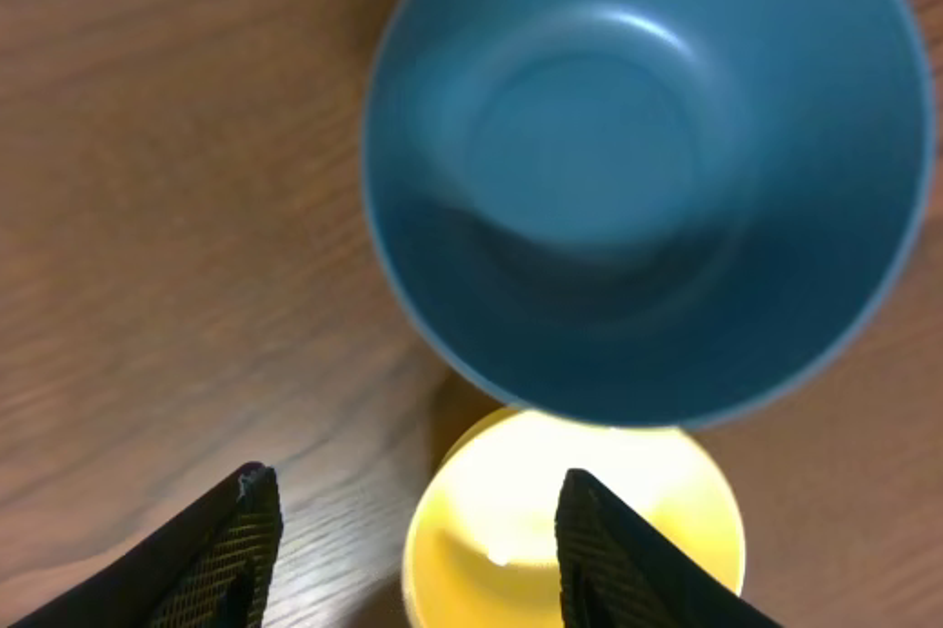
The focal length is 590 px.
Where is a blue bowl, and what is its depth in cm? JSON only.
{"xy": [647, 135], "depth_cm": 23.1}
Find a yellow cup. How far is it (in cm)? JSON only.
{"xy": [478, 576], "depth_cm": 24.6}
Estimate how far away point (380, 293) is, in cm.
23.9
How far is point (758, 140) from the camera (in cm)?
21.6
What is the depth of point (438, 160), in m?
0.230
